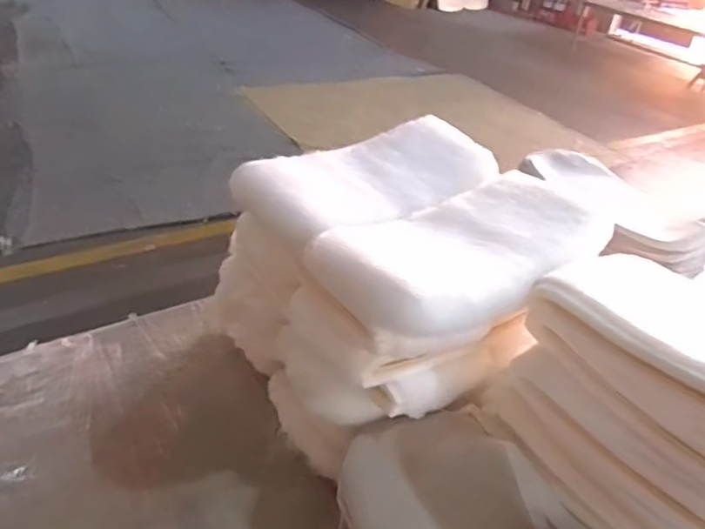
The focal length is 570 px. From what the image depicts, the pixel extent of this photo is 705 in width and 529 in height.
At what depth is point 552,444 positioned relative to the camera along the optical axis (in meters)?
0.76

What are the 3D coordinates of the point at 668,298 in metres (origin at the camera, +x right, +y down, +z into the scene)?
(0.399, 0.043, 0.721)

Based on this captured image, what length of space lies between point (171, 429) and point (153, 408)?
0.178 ft

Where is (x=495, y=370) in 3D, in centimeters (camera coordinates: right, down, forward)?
(21.7, 16.0, 86.2)

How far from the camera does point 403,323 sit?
659 millimetres

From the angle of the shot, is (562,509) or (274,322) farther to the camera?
(274,322)

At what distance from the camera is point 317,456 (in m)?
0.82

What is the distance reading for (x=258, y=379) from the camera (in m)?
1.01

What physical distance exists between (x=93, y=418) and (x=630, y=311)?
806mm

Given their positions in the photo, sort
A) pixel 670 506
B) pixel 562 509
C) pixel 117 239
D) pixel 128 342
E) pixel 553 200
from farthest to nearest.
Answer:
1. pixel 117 239
2. pixel 128 342
3. pixel 553 200
4. pixel 562 509
5. pixel 670 506

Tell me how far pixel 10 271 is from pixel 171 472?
2.06m

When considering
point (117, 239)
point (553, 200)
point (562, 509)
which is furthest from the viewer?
point (117, 239)

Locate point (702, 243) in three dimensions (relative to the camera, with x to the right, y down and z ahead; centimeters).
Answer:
(73.7, -4.5, 119.9)

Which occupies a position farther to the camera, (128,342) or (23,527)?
(128,342)

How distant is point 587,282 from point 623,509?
0.914 feet

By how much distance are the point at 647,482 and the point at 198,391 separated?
0.69 metres

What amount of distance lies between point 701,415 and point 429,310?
321 mm

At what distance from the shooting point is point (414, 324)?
659 millimetres

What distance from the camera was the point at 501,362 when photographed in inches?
34.01

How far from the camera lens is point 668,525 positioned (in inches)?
25.74

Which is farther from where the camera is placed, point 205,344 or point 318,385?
point 205,344

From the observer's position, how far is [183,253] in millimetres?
2608

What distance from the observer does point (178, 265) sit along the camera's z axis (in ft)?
8.34
